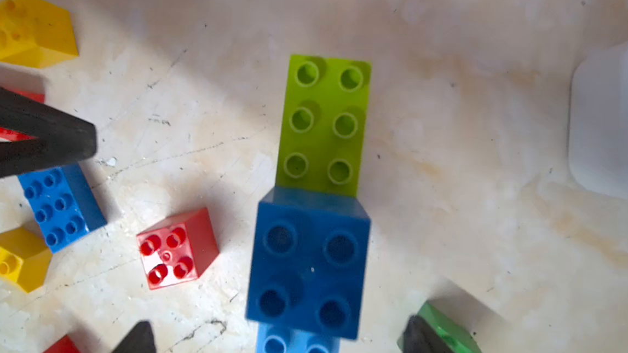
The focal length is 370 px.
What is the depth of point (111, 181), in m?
0.258
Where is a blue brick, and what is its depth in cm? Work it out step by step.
Position in the image: (313, 229)
Edges: (253, 254), (365, 269)
Apparent span = sqrt((365 - 253)**2 + (269 - 254)**2) = 113 px
Actual span ~ 3.1 cm
Distance from the camera = focal length * actual span / apparent span = 370 * 3.1 / 113 = 10.2 cm
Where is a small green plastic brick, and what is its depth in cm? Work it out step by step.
Position in the image: (328, 85)
Edges: (283, 120), (364, 130)
Apparent span = sqrt((364 - 283)**2 + (130 - 120)**2) = 82 px
Actual span ~ 3.0 cm
Distance from the camera = focal length * actual span / apparent span = 370 * 3.0 / 82 = 13.5 cm
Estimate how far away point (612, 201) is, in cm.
21.0
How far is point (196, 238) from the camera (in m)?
0.221
